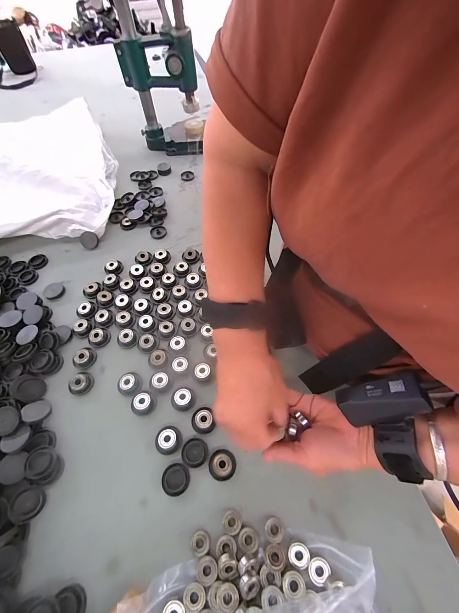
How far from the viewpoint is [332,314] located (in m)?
0.27

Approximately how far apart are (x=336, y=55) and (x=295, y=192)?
0.07 meters

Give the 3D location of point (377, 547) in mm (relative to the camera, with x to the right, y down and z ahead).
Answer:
(163, 265, 284)

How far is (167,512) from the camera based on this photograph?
0.937 ft

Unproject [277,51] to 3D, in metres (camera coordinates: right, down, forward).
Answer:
(0.027, -0.143, 0.145)

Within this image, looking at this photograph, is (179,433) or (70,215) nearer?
(179,433)

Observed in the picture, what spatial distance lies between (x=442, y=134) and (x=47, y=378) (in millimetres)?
475

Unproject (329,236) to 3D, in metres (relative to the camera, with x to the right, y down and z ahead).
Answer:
(0.065, -0.045, 0.168)

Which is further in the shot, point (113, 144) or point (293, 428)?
point (113, 144)

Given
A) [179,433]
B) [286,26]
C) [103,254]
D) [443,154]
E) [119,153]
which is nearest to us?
[443,154]

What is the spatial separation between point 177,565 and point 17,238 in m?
0.60

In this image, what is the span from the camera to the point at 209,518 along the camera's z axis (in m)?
0.28

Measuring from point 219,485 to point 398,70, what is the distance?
0.37m

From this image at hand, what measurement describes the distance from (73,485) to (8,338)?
0.24 meters

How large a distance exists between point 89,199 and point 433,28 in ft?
1.97

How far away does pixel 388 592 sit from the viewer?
25.7 centimetres

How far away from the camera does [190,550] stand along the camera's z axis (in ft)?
0.88

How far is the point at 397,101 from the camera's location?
0.375 ft

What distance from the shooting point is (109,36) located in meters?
1.29

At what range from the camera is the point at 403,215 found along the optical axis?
0.13 m

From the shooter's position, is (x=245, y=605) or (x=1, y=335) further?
(x=1, y=335)

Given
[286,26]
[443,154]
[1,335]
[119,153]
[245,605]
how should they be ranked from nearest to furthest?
[443,154]
[286,26]
[245,605]
[1,335]
[119,153]

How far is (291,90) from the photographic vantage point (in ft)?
0.52
